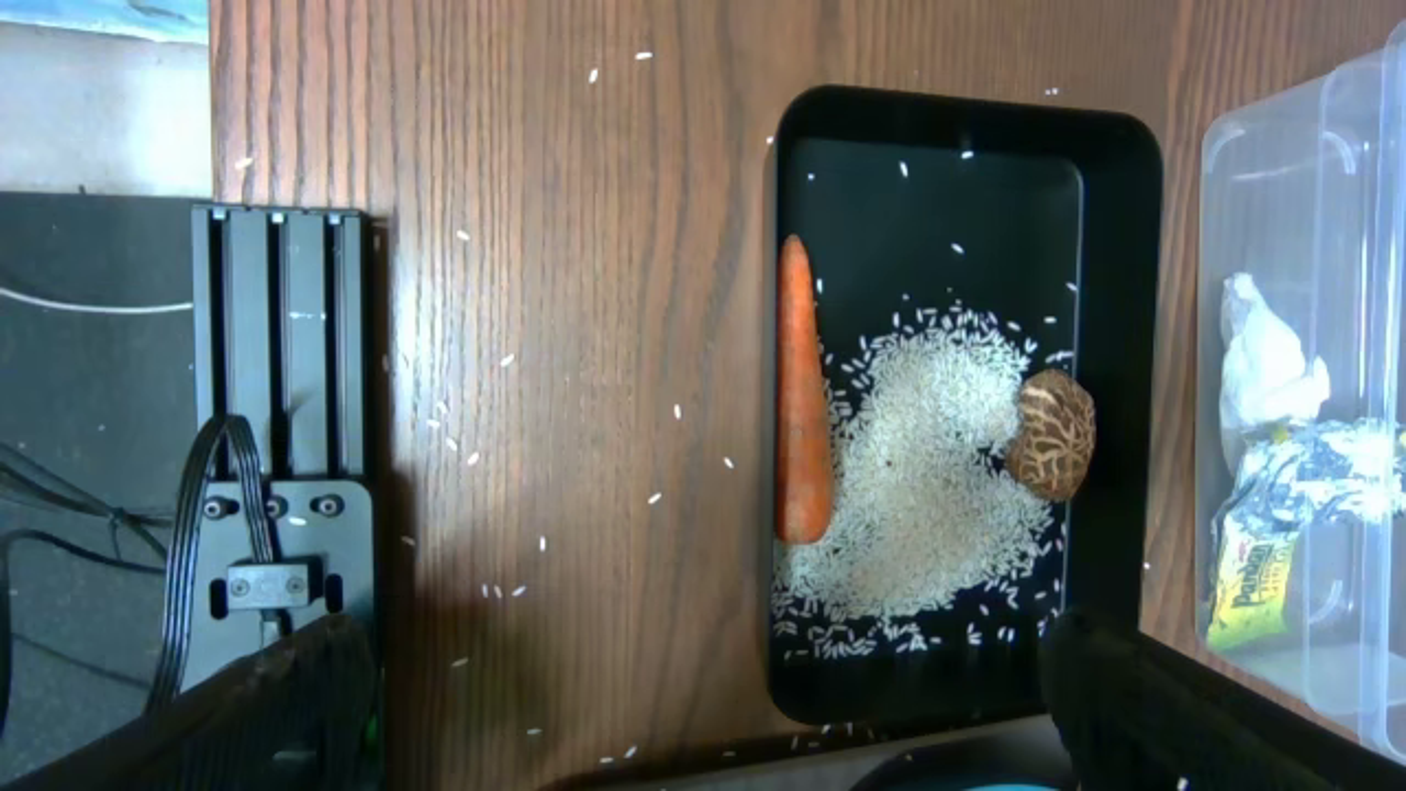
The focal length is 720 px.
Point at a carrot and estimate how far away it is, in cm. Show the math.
Position in the image: (802, 416)
Opposite edges: (804, 251), (804, 541)
Size in the image = 541 − 251 = 290 px
True size ≈ 12.8 cm
Distance from the camera = focal length × true size ÷ size in the image = 720 × 12.8 ÷ 290 = 31.8 cm
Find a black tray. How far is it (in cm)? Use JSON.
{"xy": [1046, 201], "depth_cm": 35.4}
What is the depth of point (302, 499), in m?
0.267
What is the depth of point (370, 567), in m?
0.274
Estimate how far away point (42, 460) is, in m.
0.304
